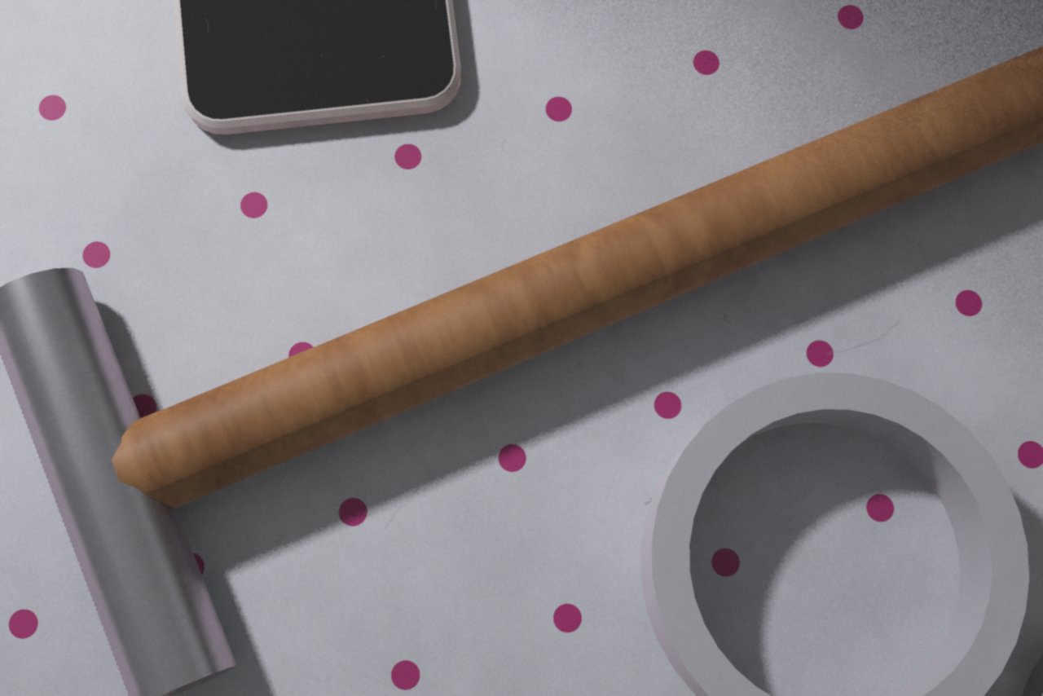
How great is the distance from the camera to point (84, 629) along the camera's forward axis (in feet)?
1.23

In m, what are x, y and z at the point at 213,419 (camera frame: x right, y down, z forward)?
(-0.077, 0.018, 0.363)

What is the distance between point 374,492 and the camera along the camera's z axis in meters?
0.39

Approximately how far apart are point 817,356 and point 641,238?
0.204 feet

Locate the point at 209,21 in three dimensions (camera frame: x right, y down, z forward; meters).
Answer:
(-0.086, -0.090, 0.402)

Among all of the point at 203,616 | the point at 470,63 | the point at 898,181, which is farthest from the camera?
the point at 470,63

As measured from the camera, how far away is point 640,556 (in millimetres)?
384

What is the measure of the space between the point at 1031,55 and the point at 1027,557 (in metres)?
0.14

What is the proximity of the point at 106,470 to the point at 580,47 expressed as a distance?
174 millimetres

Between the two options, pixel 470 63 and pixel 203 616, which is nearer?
pixel 203 616

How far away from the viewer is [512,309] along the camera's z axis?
37.1 centimetres

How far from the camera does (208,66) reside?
1.310ft

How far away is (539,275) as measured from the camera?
37.4 centimetres

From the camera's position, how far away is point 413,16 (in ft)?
1.33

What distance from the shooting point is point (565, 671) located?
14.89 inches

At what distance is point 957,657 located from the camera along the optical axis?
36.3cm

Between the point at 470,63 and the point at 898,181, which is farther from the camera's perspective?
the point at 470,63

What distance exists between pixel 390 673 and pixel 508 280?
0.11 meters

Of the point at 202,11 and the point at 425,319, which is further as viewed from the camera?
the point at 202,11

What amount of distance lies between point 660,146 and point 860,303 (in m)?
0.07

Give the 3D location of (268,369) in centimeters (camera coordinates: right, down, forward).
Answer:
(-6.4, 0.5, 37.1)

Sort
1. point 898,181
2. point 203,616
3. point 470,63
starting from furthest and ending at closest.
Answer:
point 470,63
point 898,181
point 203,616

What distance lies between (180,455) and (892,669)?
192 mm
